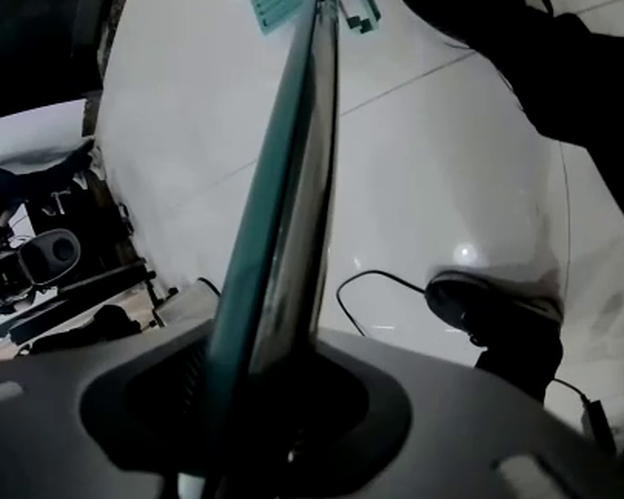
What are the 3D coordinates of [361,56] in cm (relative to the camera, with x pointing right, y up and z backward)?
(11.3, 34.6, -35.4)

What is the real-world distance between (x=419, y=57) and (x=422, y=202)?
26.0 centimetres

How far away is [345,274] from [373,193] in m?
0.228

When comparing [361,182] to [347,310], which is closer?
[361,182]

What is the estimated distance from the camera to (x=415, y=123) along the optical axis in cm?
38.5

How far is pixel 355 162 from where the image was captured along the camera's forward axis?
0.471 m

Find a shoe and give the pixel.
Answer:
[473, 3]

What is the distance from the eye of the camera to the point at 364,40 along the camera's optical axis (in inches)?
13.23

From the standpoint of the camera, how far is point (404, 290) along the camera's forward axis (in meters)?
0.566

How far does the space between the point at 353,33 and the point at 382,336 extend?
2.364ft

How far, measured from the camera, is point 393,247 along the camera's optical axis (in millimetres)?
528

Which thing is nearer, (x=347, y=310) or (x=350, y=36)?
(x=350, y=36)

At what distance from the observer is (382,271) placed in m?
0.568

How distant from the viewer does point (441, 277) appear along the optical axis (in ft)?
1.640

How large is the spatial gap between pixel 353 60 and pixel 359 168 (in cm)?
21.2

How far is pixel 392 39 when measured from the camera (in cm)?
31.9

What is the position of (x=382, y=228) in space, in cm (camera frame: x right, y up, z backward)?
(15.4, 4.3, -51.8)

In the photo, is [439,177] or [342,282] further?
[342,282]
